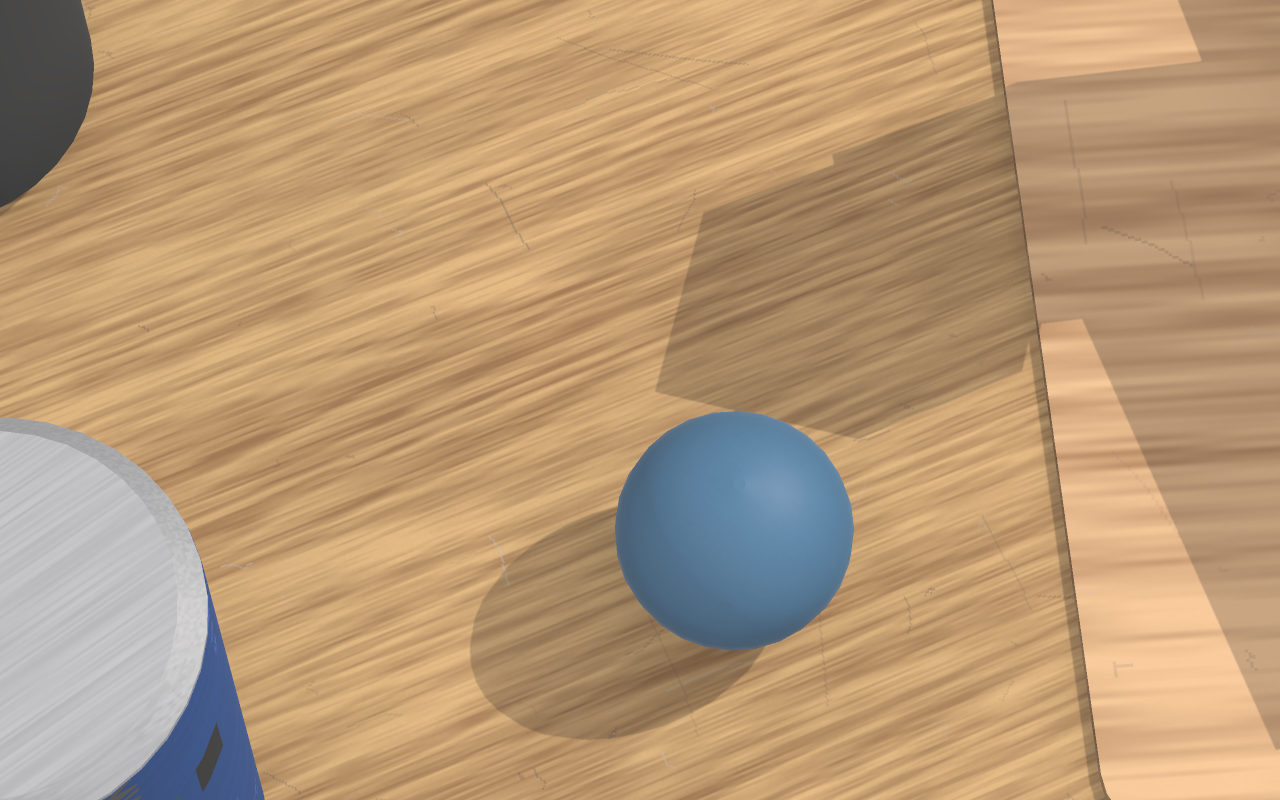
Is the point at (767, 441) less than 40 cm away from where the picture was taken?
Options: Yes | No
No
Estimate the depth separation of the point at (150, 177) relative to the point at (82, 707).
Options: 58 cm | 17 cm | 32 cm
17 cm
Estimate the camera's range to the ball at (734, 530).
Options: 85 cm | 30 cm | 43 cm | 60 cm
60 cm
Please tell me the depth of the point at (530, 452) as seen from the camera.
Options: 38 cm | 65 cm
65 cm
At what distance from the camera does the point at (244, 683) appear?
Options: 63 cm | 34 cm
63 cm
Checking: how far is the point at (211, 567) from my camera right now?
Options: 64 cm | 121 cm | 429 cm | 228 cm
64 cm
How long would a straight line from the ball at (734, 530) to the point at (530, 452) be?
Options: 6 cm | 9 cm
6 cm
